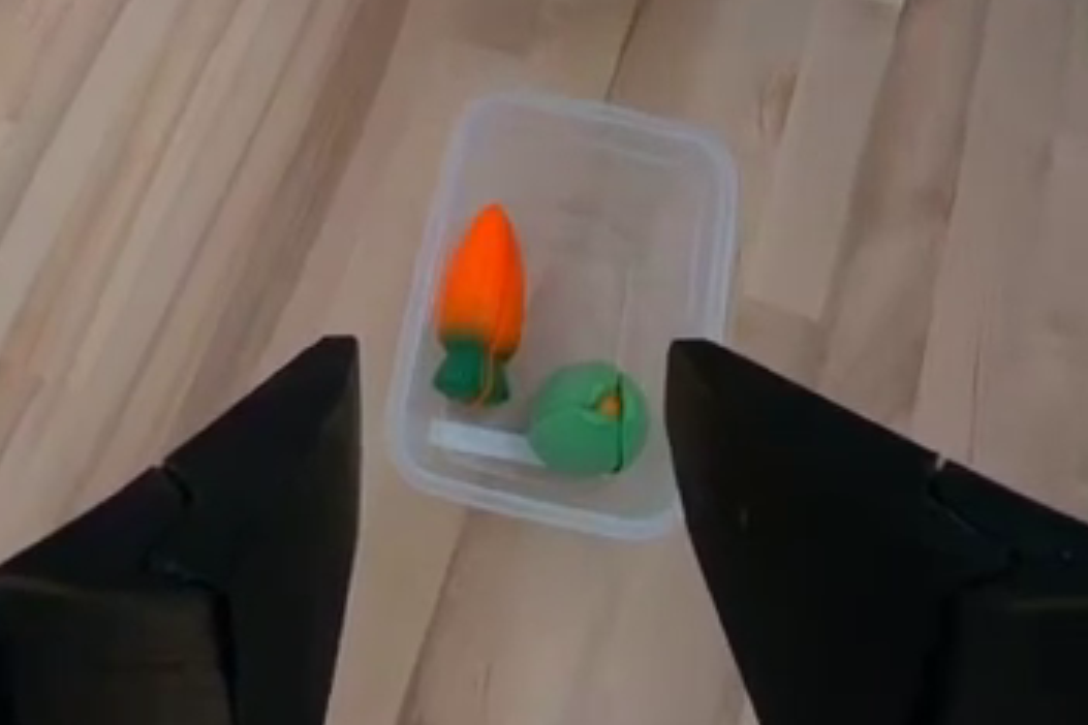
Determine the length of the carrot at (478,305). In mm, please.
87mm
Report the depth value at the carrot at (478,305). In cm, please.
44.3cm
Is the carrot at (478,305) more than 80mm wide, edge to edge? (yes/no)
no
